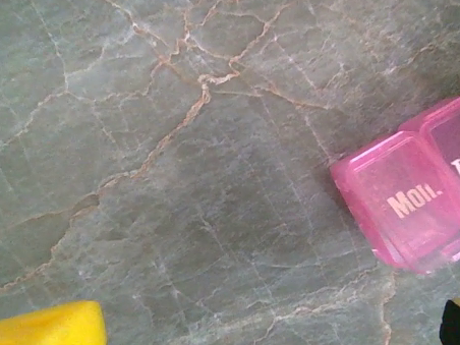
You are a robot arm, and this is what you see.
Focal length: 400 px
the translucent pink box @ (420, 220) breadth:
0.04 m.
